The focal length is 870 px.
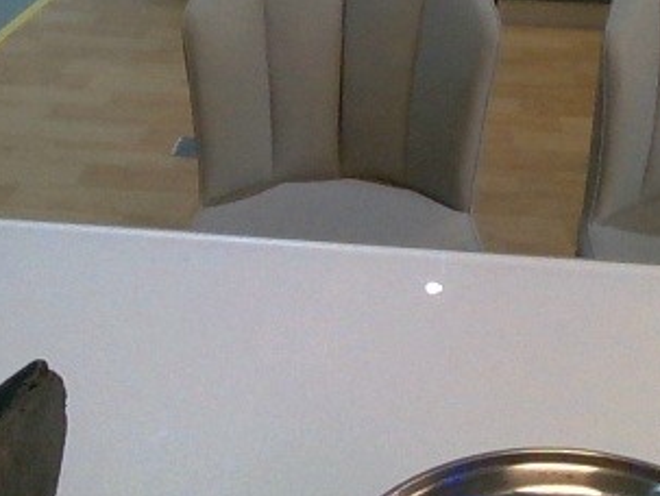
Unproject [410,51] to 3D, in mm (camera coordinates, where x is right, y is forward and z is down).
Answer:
(128, 1366, -312)

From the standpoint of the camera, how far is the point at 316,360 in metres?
0.67

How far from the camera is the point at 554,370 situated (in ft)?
2.16

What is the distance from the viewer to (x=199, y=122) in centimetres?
137.9

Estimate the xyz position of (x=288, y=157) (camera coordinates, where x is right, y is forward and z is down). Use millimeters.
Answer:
(-71, 1488, -155)

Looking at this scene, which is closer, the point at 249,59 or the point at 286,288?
the point at 286,288

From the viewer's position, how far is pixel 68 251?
2.595 ft

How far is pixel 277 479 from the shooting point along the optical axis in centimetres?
56.7

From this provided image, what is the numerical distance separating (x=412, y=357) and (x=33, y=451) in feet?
1.93

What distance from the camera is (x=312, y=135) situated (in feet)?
4.82

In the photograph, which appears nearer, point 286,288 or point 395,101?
point 286,288

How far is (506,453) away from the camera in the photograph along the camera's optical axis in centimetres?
38.7

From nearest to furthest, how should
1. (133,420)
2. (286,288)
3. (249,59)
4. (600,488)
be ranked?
(600,488) → (133,420) → (286,288) → (249,59)

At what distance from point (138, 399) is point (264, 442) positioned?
10.3cm

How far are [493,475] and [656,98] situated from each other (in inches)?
43.77

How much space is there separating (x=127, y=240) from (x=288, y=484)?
331mm

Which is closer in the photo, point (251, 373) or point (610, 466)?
point (610, 466)

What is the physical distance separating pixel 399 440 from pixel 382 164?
93.4cm

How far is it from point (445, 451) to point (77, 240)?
405mm

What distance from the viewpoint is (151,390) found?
638mm

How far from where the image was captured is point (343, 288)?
744mm

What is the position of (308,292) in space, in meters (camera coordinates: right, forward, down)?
(-0.018, 0.738, 0.037)

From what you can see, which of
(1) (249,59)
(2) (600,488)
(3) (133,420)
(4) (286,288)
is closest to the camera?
(2) (600,488)
